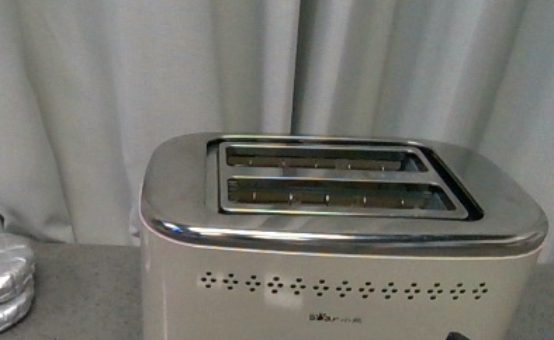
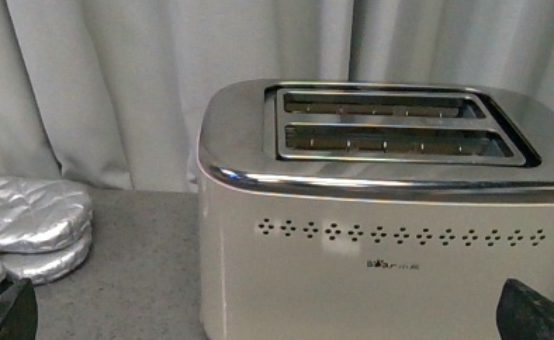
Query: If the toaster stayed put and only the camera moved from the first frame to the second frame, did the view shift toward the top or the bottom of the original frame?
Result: the bottom
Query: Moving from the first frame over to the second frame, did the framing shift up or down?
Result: down
